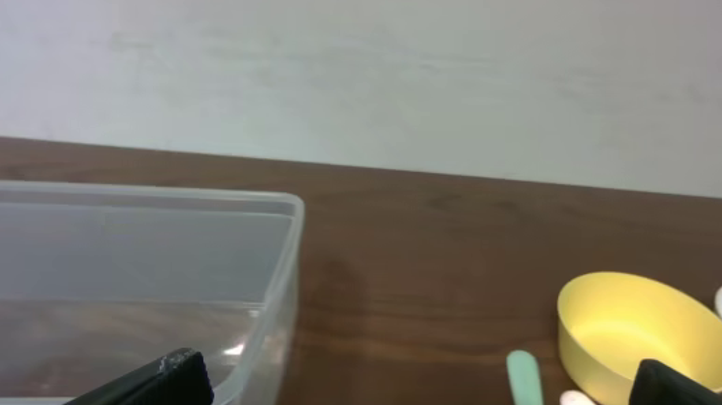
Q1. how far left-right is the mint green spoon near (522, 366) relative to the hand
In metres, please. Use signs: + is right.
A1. 0.077

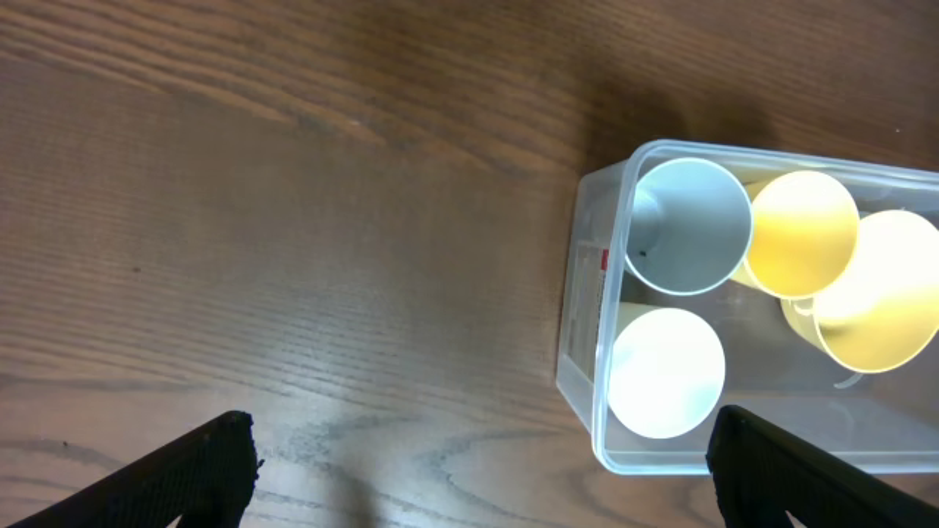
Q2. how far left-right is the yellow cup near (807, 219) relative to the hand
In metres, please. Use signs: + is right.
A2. 0.212

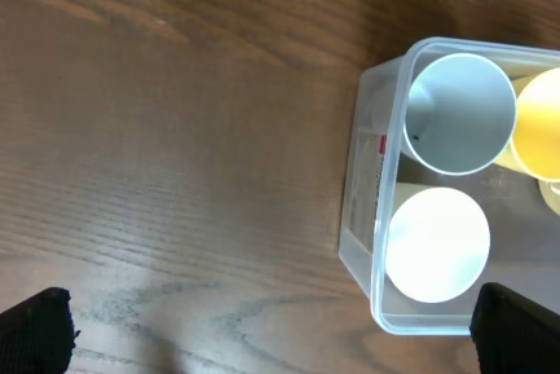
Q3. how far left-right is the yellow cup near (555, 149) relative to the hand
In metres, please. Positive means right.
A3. 0.210

